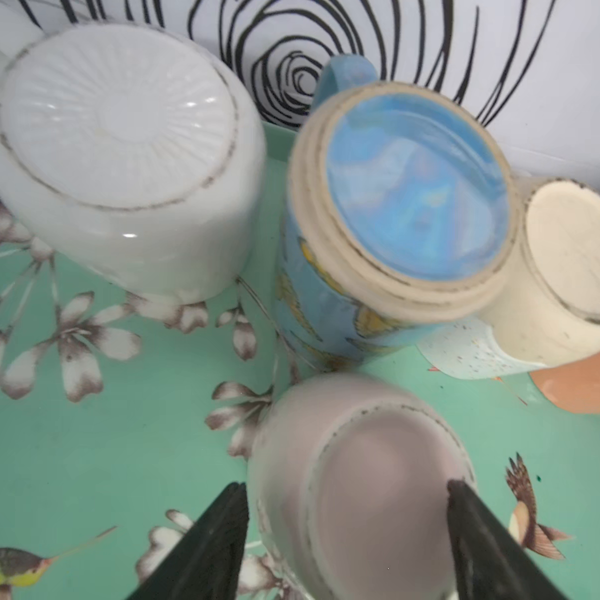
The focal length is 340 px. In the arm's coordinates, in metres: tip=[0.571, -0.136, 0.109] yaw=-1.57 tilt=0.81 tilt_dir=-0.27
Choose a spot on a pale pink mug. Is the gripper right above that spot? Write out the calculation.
Pale pink mug: at (365, 494)
Going straight down, the gripper lands at: (347, 493)
Offset right in the picture ≈ 0.003 m
Offset up in the picture ≈ 0.000 m
Picture right, in the arm's axes = (cos(yaw), sin(yaw)) = (cos(-1.57), sin(-1.57)) = (0.001, -1.000)
Picture up, in the arm's axes = (-sin(yaw), cos(yaw)) = (1.000, 0.001)
Move = offset right × picture right + offset up × picture up = 0.003 × (0.001, -1.000) + 0.000 × (1.000, 0.001) = (0.000, -0.003) m
New position = tip + move = (0.571, -0.136) + (0.000, -0.003) = (0.571, -0.139) m
Length of the move = √(0.000² + (-0.003)²) = 0.003 m
Lined up (within 0.02 m)? 0.003 < 0.02, so yes
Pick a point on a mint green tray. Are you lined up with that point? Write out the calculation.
Mint green tray: at (27, 467)
Going straight down, the gripper lands at: (347, 493)
Offset right in the picture ≈ -0.125 m
Offset up in the picture ≈ -0.001 m
Picture right, in the arm's axes = (cos(yaw), sin(yaw)) = (cos(-1.57), sin(-1.57)) = (0.001, -1.000)
Picture up, in the arm's axes = (-sin(yaw), cos(yaw)) = (1.000, 0.001)
Move = offset right × picture right + offset up × picture up = -0.125 × (0.001, -1.000) + (-0.001) × (1.000, 0.001) = (-0.001, 0.125) m
New position = tip + move = (0.571, -0.136) + (-0.001, 0.125) = (0.570, -0.011) m
Length of the move = √((-0.001)² + 0.125²) = 0.125 m
Lined up (within 0.02 m)? 0.125 ≥ 0.02, so no
